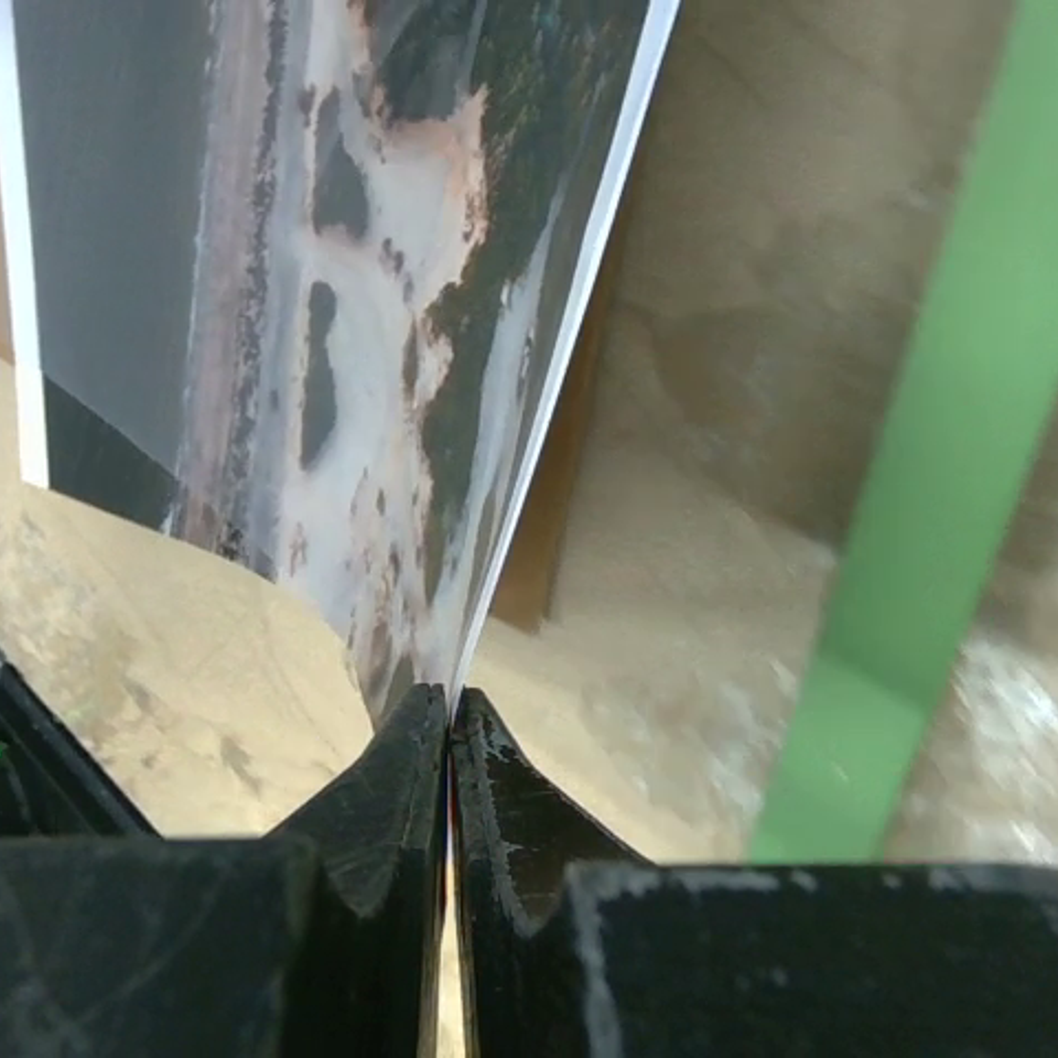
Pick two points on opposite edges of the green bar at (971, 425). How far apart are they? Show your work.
Actual size ~ 2.0 cm
Endpoints: (895, 396), (1036, 451)
Size in the image = sqrt((1036 - 895)**2 + (451 - 396)**2) = 151 px
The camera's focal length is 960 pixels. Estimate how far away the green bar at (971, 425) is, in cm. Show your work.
Depth = focal length * actual size / size in the image = 960 * 2.0 / 151 = 12.7 cm
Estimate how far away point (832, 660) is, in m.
0.160
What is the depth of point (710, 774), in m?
0.204
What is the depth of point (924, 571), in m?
0.147
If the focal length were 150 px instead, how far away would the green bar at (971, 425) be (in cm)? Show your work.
Depth = focal length * actual size / size in the image = 150 * 2.0 / 151 = 2.0 cm
